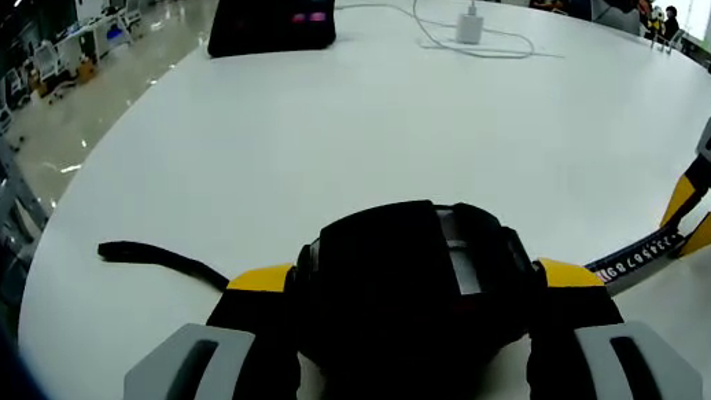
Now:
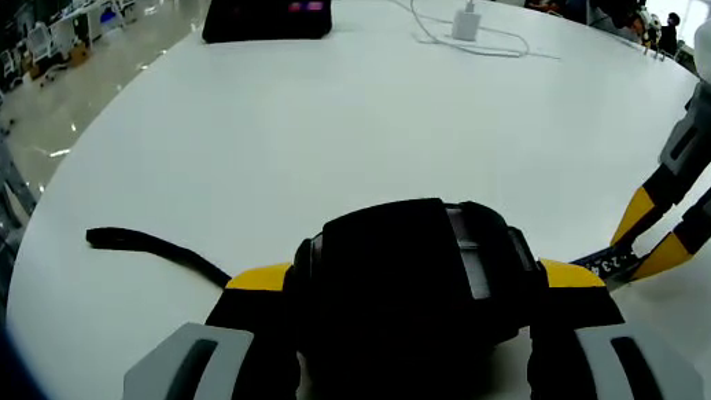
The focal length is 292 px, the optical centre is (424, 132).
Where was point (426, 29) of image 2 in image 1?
[429, 34]
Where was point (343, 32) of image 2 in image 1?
[347, 41]
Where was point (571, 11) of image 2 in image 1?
[575, 8]
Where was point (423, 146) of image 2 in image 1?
[428, 151]
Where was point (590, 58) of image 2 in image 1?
[596, 54]
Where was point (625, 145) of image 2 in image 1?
[633, 140]
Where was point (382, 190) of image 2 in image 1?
[387, 196]
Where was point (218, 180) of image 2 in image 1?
[226, 192]
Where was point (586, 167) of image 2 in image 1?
[594, 165]
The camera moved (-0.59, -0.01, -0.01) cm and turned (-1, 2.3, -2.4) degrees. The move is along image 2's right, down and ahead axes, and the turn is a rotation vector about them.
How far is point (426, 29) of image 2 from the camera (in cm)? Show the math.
In image 1: (429, 34)
Lens distortion: small
Corrected for the turn = (429, 34) rotated by (1, -2.3, 2.4) degrees = (422, 28)
Disparity in x = 422 - 426 = -4 px, too small to triangulate
Depth ~ 55.0 cm
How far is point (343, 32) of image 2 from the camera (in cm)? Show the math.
In image 1: (347, 41)
Lens distortion: too large to triangulate
Depth ~ 47.7 cm
